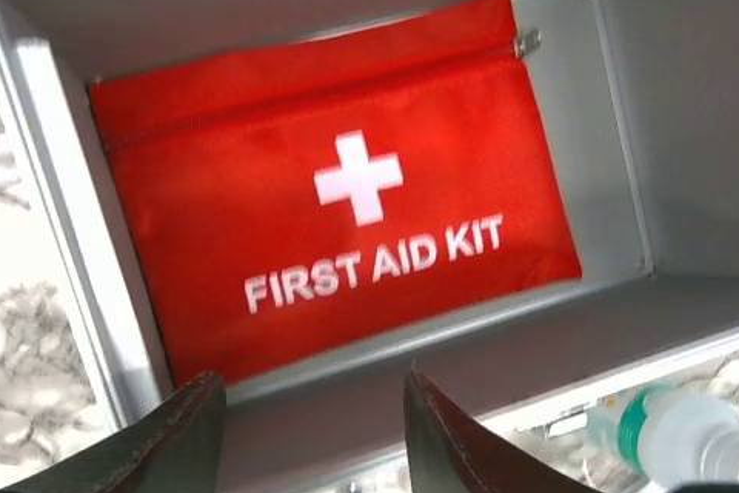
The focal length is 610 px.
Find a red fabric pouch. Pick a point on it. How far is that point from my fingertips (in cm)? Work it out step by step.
Where the fingertips would meet: at (314, 386), depth ≈ 14.9 cm
Red fabric pouch: at (331, 193), depth ≈ 25.2 cm
Forward = object depth − fingertip depth = 25.2 − 14.9 = 10.3 cm
Right of the fingertips ≈ 0.2 cm
Down from the fingertips ≈ -6.7 cm
Straight-line distance = √(forward² + right² + down²) = √(10.3² + 0.2² + (-6.7)²) = 12.3 cm
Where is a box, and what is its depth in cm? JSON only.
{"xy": [678, 67], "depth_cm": 25.4}
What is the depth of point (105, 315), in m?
0.163
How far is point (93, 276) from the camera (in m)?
0.161
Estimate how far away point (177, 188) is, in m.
0.247
